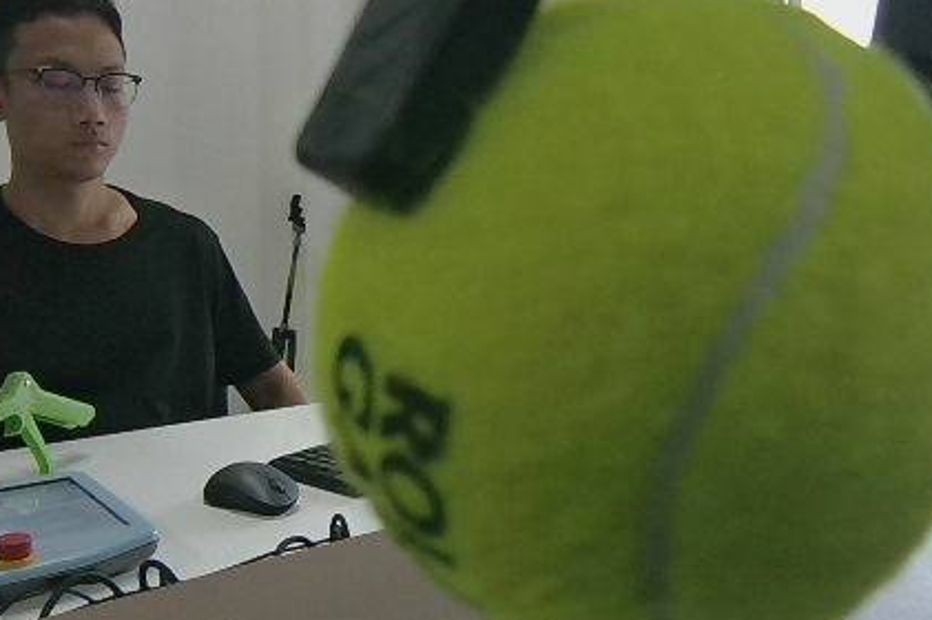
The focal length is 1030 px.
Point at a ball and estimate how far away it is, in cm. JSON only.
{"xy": [663, 315], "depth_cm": 8.2}
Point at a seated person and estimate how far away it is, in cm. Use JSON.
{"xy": [54, 284], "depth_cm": 138.7}
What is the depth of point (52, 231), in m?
1.40
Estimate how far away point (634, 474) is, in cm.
8.6
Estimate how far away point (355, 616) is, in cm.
62.8
